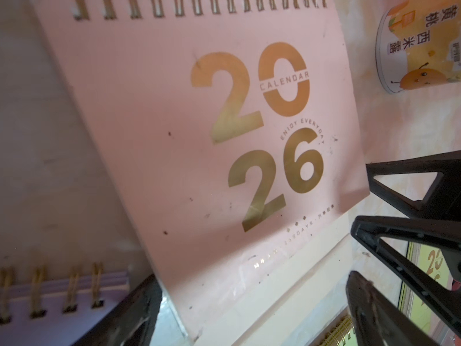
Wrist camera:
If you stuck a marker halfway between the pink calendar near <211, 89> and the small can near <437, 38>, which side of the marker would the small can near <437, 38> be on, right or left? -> right
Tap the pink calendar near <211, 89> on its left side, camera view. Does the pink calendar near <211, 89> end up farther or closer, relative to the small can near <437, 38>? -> closer
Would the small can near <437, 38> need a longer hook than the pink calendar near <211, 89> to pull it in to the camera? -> yes
